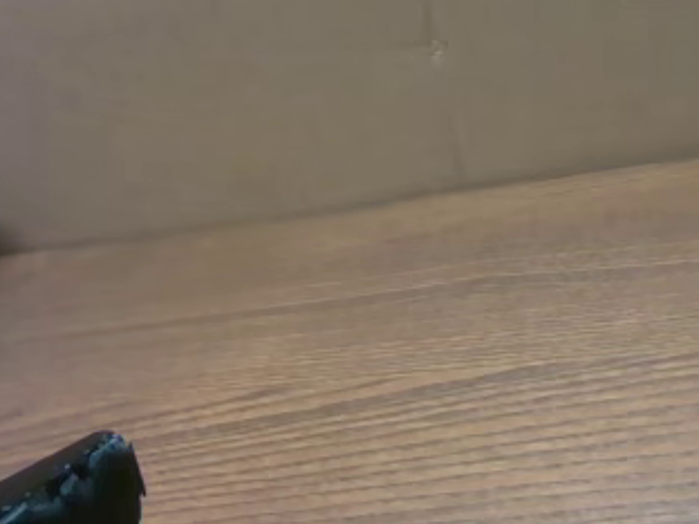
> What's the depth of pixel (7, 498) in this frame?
8.0 centimetres.
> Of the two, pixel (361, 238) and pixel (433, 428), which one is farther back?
Pixel (361, 238).
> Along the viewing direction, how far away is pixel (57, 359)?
58.5 centimetres.
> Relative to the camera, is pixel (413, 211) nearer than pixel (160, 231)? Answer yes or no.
Yes.
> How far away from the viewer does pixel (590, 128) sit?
58.1 centimetres.
